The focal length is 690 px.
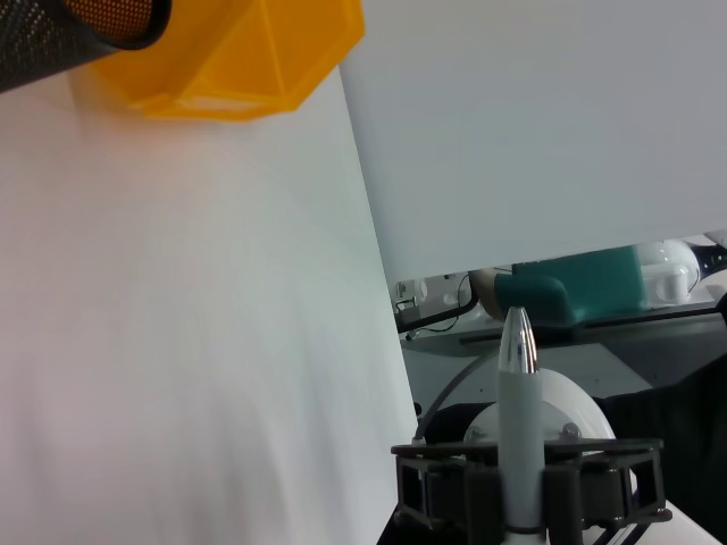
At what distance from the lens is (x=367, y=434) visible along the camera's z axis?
652 mm

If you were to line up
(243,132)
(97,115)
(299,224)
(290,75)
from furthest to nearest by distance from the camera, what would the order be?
(299,224) → (243,132) → (290,75) → (97,115)

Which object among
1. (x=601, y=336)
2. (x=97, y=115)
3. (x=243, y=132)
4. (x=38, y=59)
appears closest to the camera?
(x=38, y=59)

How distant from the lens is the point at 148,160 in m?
0.41

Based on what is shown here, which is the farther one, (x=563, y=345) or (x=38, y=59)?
(x=563, y=345)

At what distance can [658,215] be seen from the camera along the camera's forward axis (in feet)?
2.28

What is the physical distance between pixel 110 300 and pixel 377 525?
0.38 m

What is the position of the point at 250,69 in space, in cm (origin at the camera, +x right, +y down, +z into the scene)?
(-6.8, -13.3, 44.9)

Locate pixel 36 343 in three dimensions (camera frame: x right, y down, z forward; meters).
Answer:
(-0.142, 0.030, 0.311)

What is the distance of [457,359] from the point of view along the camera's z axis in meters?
2.11

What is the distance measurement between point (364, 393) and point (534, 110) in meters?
0.33

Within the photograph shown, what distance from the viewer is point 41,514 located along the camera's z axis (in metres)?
0.30

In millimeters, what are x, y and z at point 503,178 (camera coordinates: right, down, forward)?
(156, -102, 731)

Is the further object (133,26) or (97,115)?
(97,115)

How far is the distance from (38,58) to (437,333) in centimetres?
191.4

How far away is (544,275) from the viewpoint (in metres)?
1.37

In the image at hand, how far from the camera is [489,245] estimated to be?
2.487ft

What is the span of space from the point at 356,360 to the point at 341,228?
5.05 inches

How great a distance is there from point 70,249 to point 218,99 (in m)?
0.11

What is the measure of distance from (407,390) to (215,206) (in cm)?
38.9

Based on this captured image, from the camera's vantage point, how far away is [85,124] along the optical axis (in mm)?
362

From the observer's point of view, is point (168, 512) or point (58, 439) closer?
point (58, 439)

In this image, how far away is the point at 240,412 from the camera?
455 millimetres
